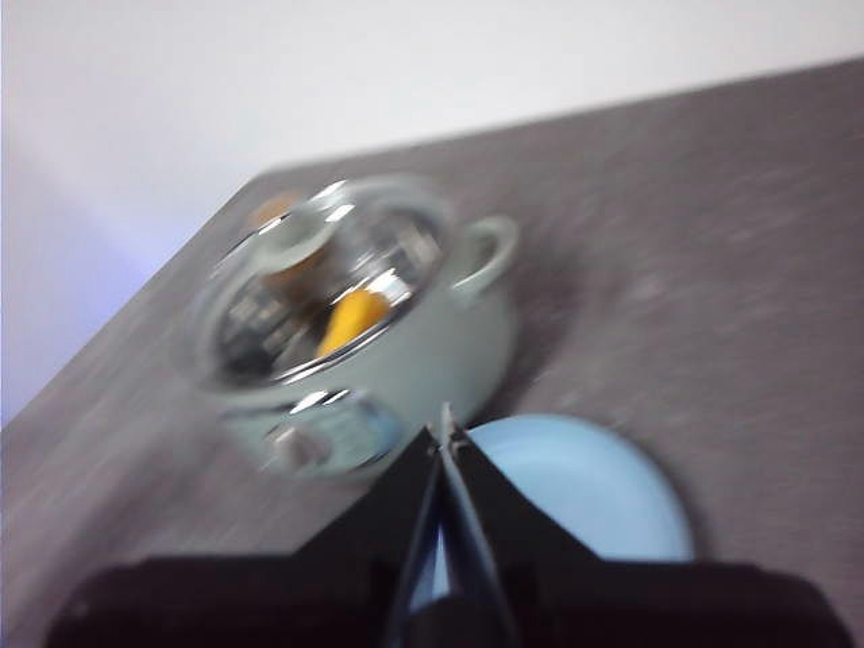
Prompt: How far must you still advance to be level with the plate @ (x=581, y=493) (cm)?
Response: It's 21.1 cm.

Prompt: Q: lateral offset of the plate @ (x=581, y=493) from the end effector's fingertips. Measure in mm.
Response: 90 mm to the right to line up with the plate @ (x=581, y=493).

